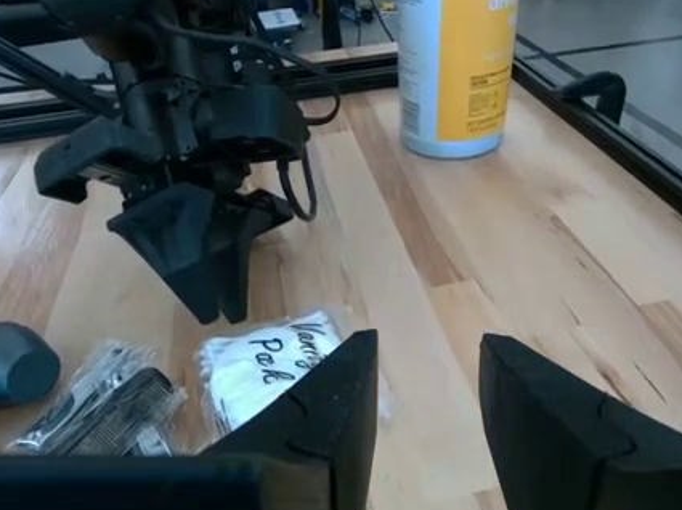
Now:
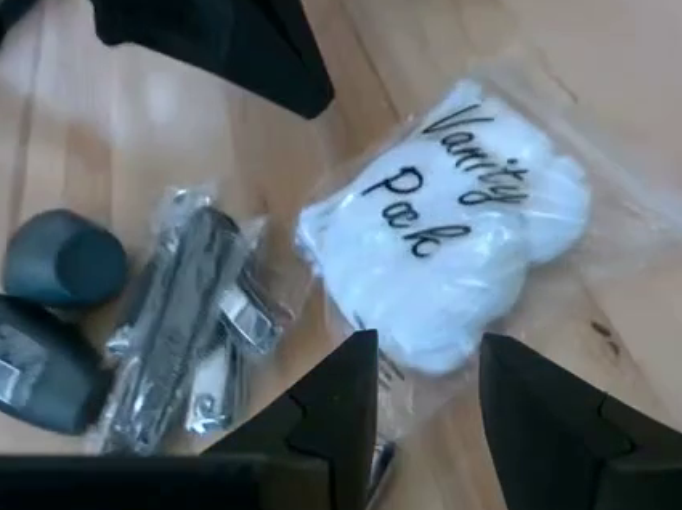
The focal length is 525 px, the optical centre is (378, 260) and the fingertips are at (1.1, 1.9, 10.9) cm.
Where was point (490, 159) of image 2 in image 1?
[316, 350]
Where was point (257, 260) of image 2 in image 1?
[172, 413]
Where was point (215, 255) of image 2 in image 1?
[147, 400]
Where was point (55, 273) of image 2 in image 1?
[7, 370]
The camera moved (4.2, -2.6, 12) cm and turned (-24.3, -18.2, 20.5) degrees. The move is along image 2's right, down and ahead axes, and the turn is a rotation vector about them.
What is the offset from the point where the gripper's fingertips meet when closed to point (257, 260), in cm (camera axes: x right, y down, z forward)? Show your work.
Same point in image 1: (172, 413)
Lens distortion: small
Corrected for the turn = (172, 413) rotated by (24.3, 18.2, -20.5) degrees = (373, 214)
Disparity in x = 373 - 257 = 116 px
Pixels from centre = 373 - 378 = -5 px
Depth = (focal length · move right - pixels from centre · move ahead) / disparity = (525 · 4.2 - (-5) · 12) / 116 = (2205 - (-60)) / 116 = 2265 / 116 = 19.5 cm
Right of the camera = (x - centre x) · depth / focal length = (257 - 378) · 19.5 / 525 = -4.5 cm
Down from the camera = (y - centre y) · depth / focal length = (260 - 260) · 19.5 / 525 = 0.0 cm
From the fingertips = (right, down, depth) - fingertips = (-4.5, 0.0, 19.5) - (1.1, 1.9, 10.9) = (-5.6, -1.9, 8.6) cm
Between the fingers? no
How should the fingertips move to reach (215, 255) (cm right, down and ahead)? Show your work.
Same point in image 1: (147, 400)
Lens distortion: small
Corrected for the turn = (147, 400) rotated by (24.3, 18.2, -20.5) degrees = (349, 210)
Disparity in x = 349 - 215 = 134 px
Pixels from centre = 349 - 378 = -29 px
Depth = (focal length · move right - pixels from centre · move ahead) / disparity = (525 · 4.2 - (-29) · 12) / 134 = (2205 - (-348)) / 134 = 2553 / 134 = 19.1 cm
Right of the camera = (x - centre x) · depth / focal length = (215 - 378) · 19.1 / 525 = -5.9 cm
Down from the camera = (y - centre y) · depth / focal length = (255 - 260) · 19.1 / 525 = -0.2 cm
From the fingertips = (right, down, depth) - fingertips = (-5.9, -0.2, 19.1) - (1.1, 1.9, 10.9) = (-7.0, -2.1, 8.2) cm
Between the fingers? no
